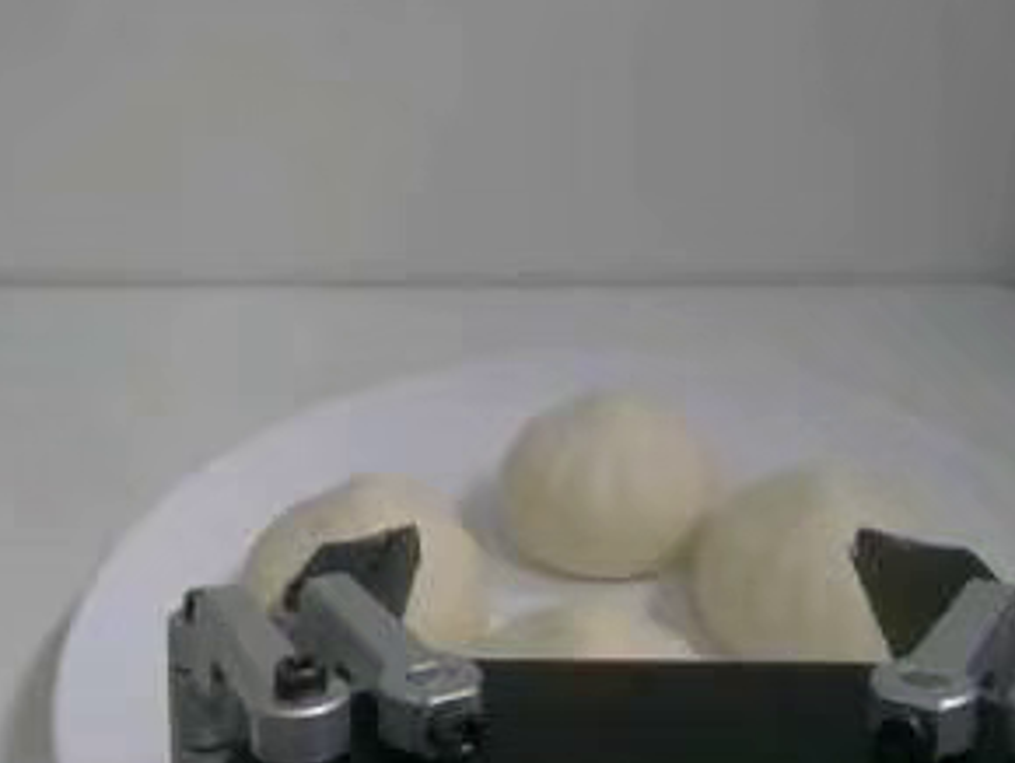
A grasp on the others requires a jaw opening of about 2.9 inches.
The depth of the others is 14.7 inches.
